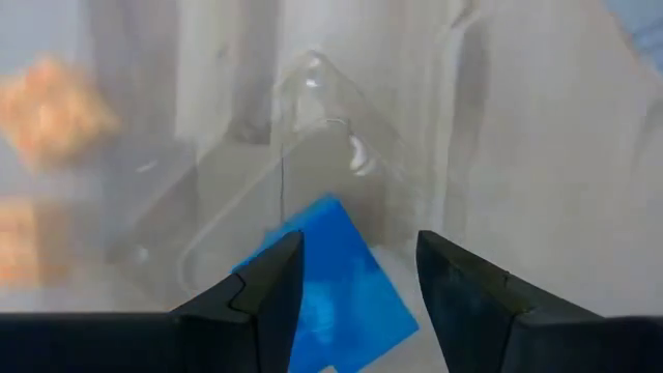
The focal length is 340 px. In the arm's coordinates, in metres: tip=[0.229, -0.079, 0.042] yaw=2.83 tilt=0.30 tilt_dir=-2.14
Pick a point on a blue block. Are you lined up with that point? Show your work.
Blue block: pixel (332, 275)
Where the gripper would land: (351, 229)
Gap right in the image ≈ -0.008 m
Gap up in the image ≈ -0.020 m
Image right, in the arm's axes = (cos(yaw), sin(yaw)) = (cos(2.83), sin(2.83)) = (-0.952, 0.307)
Image up, in the arm's axes = (-sin(yaw), cos(yaw)) = (-0.307, -0.952)
Move = gap right · image right + gap up · image up = -0.008 · (-0.952, 0.307) + (-0.020) · (-0.307, -0.952) = (0.014, 0.017) m
New position = tip + move = (0.229, -0.079) + (0.014, 0.017) = (0.243, -0.062) m
Distance to move = √(0.014² + 0.017²) = 0.022 m
Lined up (within 0.02 m)? 0.022 ≥ 0.02, so no
